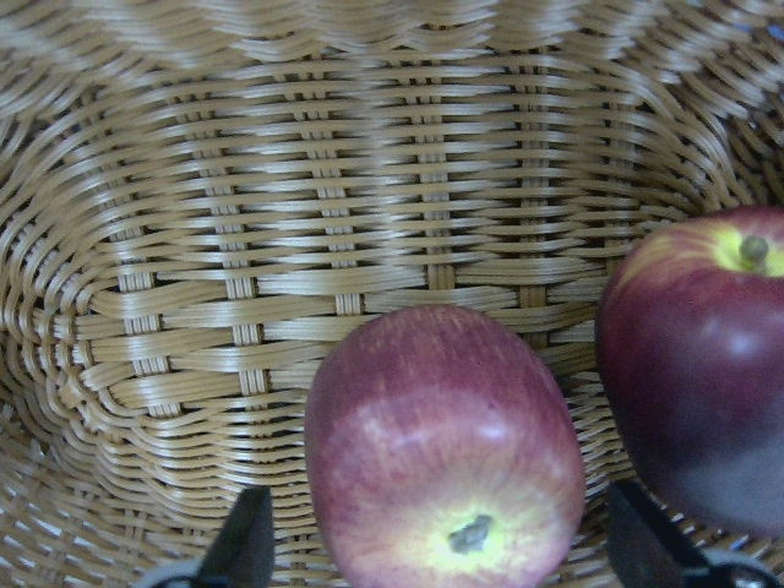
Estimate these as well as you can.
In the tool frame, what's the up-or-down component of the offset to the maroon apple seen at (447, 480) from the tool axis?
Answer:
Up: 18 mm.
